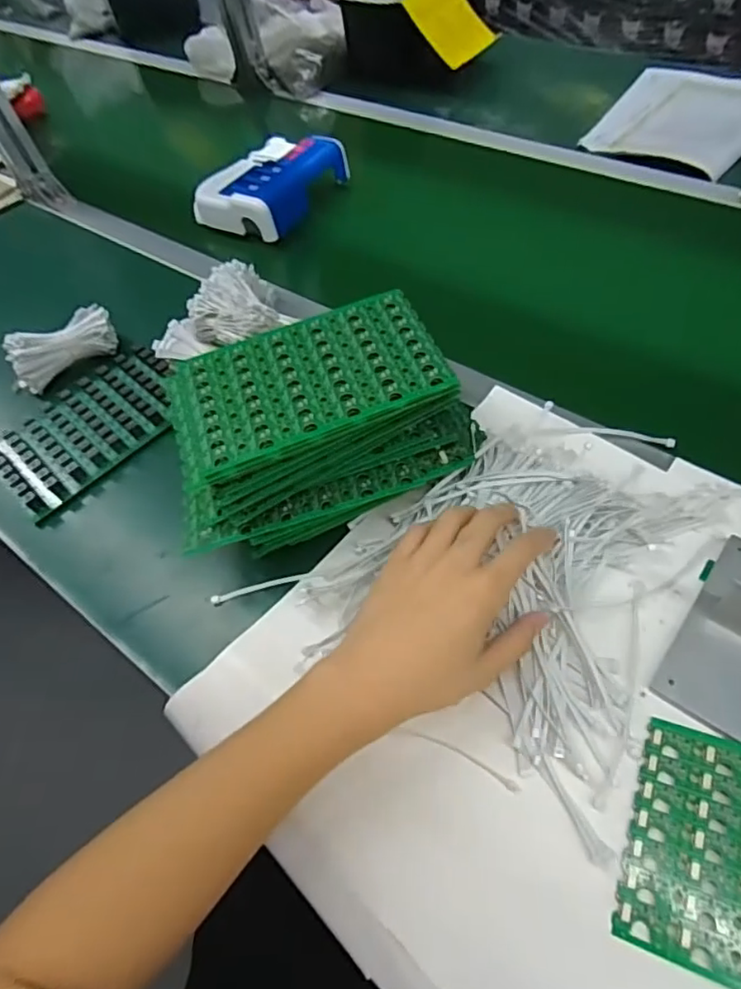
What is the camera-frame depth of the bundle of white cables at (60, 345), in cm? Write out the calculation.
Opposite edges: (12, 368), (116, 331)
Actual size across the view ≈ 11.7 cm
Apparent size = √((116 - 12)² + (368 - 331)²) = 110 px
Focal length ≈ 590 px
Distance from the camera = focal length · actual size / apparent size = 590 · 11.7 / 110 = 62.8 cm
